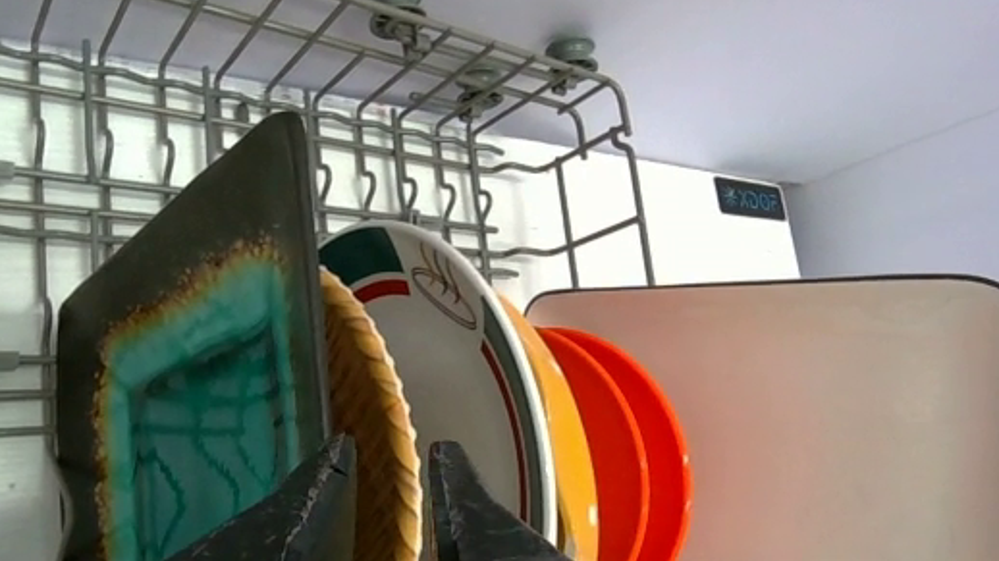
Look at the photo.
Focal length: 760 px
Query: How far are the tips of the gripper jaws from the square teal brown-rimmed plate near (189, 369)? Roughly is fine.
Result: 11 centimeters
